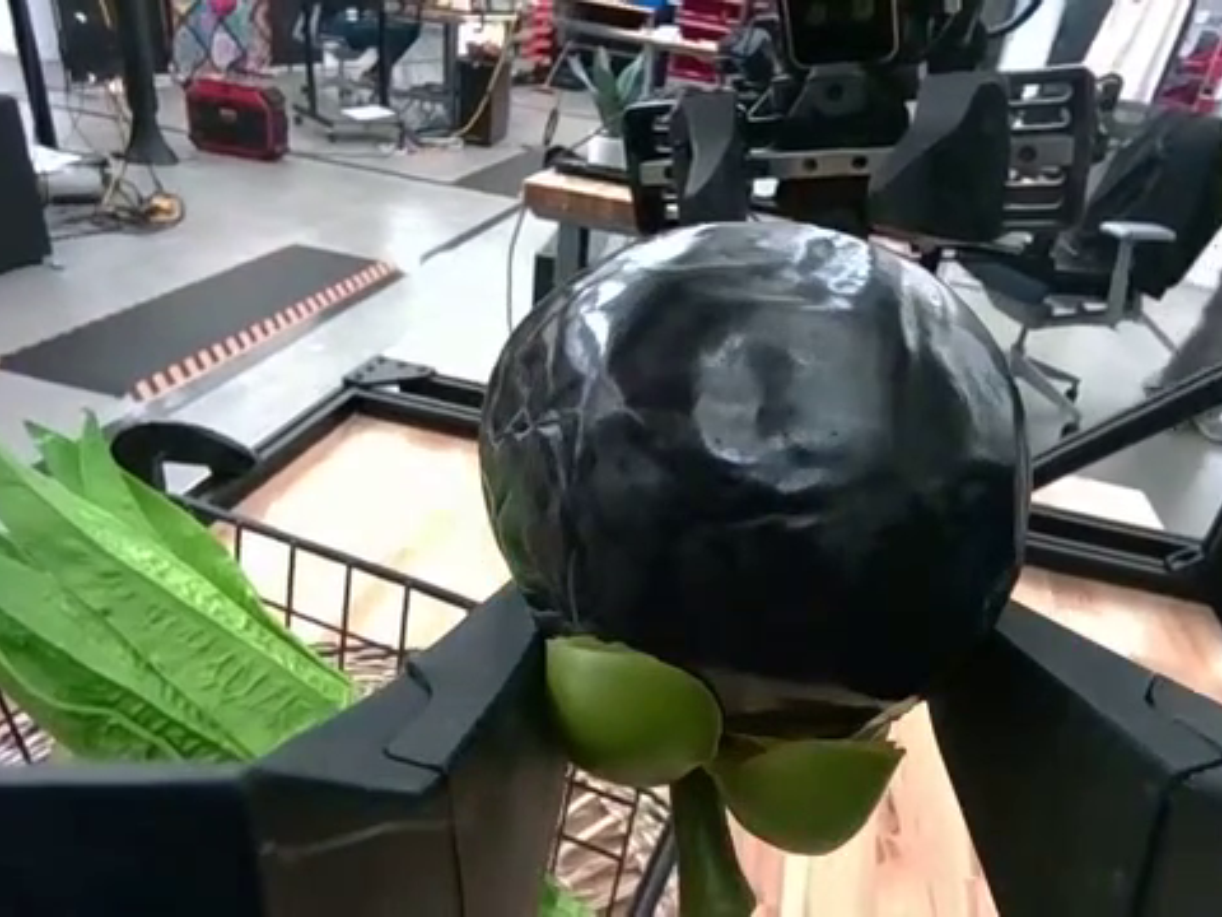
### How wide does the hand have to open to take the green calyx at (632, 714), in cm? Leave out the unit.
1.3

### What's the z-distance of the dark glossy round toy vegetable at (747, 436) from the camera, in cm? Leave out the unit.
7.9

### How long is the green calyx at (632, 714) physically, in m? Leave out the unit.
0.019

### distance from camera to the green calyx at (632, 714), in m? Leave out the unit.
0.081

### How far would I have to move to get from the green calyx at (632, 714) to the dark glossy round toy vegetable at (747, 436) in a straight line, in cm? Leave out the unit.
3.0

